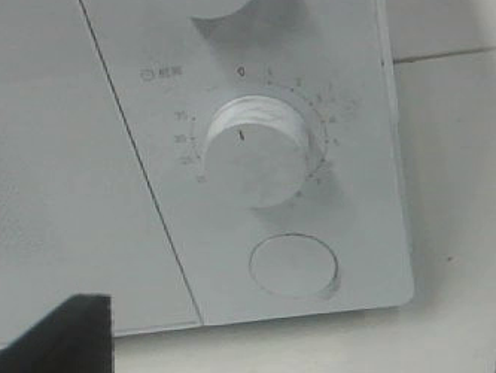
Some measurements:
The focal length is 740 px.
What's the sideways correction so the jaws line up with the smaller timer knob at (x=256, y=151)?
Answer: 0.014 meters left
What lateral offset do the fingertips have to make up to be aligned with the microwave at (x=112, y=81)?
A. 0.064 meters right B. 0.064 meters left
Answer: B.
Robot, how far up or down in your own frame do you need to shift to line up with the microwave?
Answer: 0.004 meters up
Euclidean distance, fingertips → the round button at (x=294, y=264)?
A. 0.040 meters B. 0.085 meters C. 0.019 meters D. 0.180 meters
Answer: D.
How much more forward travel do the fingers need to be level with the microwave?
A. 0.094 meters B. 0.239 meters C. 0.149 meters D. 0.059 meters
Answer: C.
